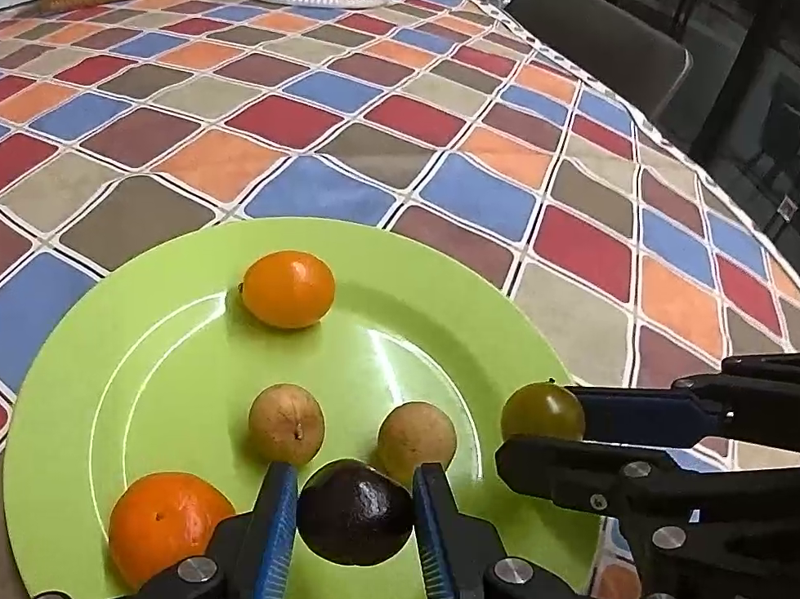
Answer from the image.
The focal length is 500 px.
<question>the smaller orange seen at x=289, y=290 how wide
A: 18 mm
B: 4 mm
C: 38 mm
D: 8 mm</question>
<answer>C</answer>
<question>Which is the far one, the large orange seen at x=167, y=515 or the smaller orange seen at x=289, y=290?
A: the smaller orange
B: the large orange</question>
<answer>A</answer>
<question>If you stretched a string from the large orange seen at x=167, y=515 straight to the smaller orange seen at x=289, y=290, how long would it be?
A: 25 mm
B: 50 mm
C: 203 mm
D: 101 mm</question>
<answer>D</answer>
